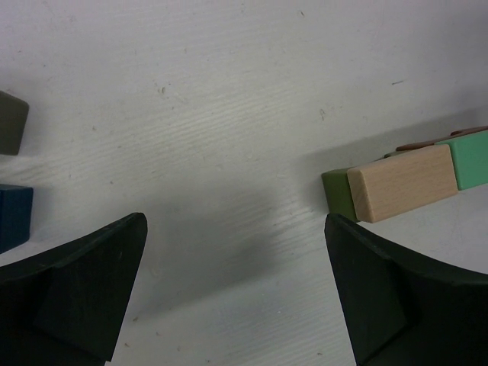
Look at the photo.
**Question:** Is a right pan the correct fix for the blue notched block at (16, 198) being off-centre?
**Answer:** No

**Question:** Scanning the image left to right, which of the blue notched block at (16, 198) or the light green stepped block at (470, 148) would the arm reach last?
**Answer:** The light green stepped block

